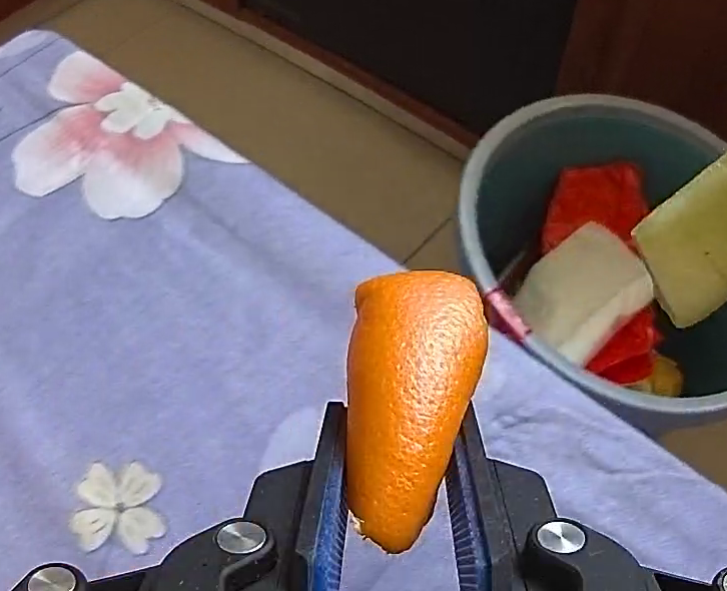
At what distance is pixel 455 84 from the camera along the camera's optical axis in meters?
0.795

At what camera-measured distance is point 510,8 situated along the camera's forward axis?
0.632m

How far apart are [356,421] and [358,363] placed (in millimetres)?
12

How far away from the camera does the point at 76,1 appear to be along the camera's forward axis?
121.1cm

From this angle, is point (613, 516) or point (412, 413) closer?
point (412, 413)

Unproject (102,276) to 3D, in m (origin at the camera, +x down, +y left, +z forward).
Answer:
(-0.008, 0.118, 0.261)

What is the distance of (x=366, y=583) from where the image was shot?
0.637 ft

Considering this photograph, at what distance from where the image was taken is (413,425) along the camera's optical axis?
3.85 inches

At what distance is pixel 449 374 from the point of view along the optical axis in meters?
0.105

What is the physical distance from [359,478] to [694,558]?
0.561 ft

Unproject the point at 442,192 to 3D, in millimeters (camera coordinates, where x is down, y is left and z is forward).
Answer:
(-154, -118, 910)

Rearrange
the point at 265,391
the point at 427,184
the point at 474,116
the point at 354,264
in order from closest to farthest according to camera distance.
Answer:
the point at 265,391 → the point at 354,264 → the point at 474,116 → the point at 427,184

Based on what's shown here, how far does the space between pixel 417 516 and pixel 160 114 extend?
11.29 inches

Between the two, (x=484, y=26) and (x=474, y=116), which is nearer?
(x=484, y=26)

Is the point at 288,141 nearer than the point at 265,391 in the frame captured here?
No

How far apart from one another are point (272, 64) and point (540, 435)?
1000mm

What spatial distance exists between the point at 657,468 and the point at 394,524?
0.163m

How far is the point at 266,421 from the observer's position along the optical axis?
0.226 m

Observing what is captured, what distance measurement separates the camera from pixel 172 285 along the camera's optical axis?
259 mm

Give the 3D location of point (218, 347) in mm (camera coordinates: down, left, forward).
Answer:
(21, 58, 243)

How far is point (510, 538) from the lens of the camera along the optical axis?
78mm

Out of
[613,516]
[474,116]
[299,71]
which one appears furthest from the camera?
[299,71]

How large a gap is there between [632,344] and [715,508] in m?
0.178
